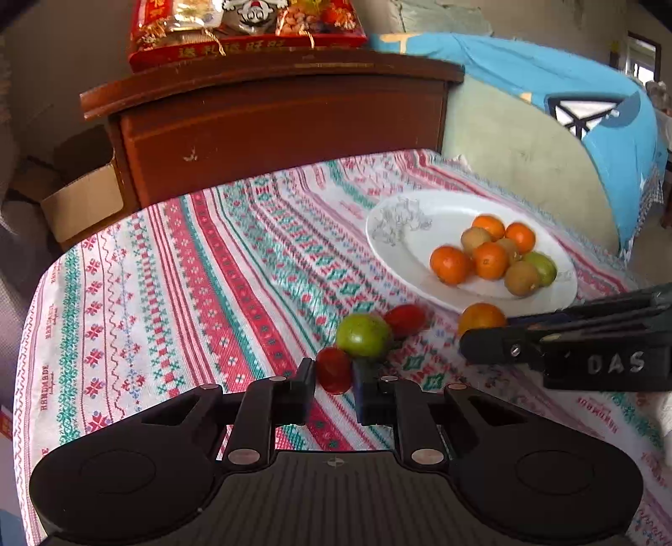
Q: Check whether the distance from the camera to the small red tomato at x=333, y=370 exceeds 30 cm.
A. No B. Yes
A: A. No
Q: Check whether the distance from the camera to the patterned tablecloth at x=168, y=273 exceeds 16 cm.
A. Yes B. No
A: A. Yes
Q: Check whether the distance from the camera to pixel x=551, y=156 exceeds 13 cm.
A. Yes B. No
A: A. Yes
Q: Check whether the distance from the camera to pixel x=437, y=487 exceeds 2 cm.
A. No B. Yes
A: B. Yes
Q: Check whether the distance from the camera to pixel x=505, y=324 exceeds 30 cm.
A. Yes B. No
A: B. No
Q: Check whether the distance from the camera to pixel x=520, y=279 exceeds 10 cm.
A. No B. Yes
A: B. Yes
